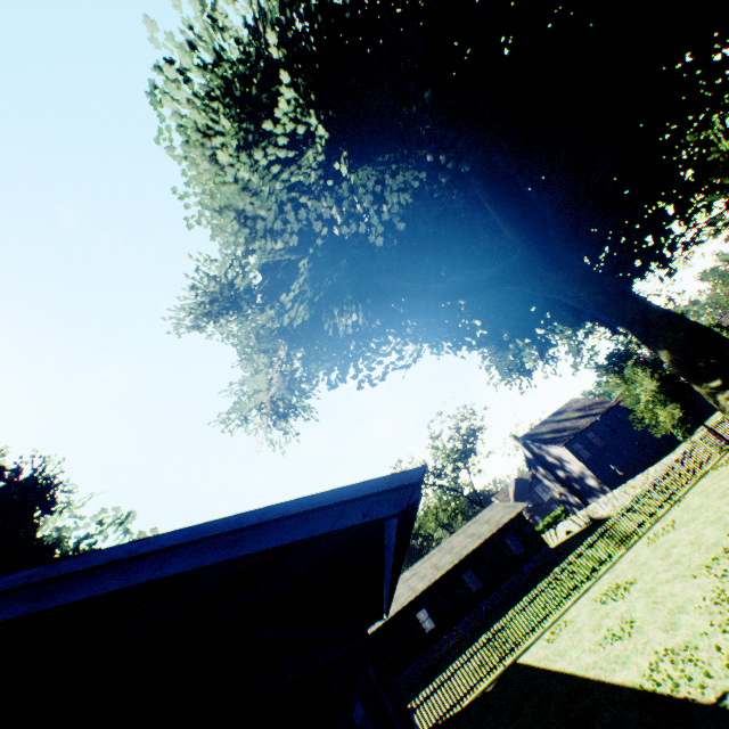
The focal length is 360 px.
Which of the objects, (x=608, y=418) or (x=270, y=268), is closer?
(x=270, y=268)

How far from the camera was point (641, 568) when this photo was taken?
1441 centimetres

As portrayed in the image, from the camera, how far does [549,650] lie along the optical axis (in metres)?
13.9

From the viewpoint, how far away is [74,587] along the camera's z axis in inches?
79.0

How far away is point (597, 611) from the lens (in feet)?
45.6

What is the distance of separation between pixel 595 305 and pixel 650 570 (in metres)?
12.1

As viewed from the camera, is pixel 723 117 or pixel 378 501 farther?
pixel 723 117

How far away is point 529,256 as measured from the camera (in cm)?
1888

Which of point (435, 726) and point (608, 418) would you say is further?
point (608, 418)

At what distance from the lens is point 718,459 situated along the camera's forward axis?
20.8 metres

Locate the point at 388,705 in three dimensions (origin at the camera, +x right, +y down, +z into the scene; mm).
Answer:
(534, 7436, 7945)

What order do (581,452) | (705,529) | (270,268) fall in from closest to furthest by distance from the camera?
(705,529) < (270,268) < (581,452)

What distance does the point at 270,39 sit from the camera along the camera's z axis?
9672 mm

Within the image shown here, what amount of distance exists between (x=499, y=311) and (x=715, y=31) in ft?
51.3

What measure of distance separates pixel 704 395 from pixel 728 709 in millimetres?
14874

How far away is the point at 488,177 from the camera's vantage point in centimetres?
1562

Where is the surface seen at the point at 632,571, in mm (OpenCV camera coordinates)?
(10987, 8468, 14930)

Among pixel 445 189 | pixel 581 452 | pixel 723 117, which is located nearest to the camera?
pixel 445 189

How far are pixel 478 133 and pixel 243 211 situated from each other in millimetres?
13229

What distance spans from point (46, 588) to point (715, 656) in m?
11.2

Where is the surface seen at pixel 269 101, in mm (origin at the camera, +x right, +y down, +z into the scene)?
(-3674, -10141, 14078)

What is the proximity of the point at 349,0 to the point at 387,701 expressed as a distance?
828 inches

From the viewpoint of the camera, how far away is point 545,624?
17203 mm
